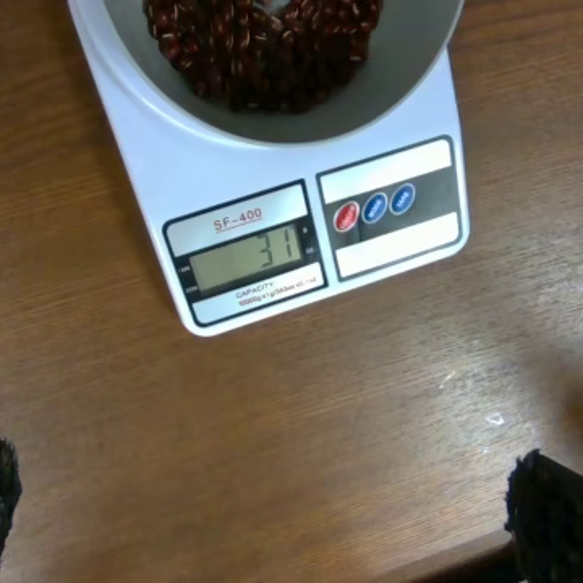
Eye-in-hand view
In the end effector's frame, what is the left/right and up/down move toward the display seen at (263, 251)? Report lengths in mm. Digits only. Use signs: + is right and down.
[-4, +20]
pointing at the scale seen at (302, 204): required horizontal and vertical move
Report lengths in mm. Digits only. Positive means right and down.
[+14, -1]
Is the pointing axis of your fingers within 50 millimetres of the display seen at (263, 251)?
Yep.
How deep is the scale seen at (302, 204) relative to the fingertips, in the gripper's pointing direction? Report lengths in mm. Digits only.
167
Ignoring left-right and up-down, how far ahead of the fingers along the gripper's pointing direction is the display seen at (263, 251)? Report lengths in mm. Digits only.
161
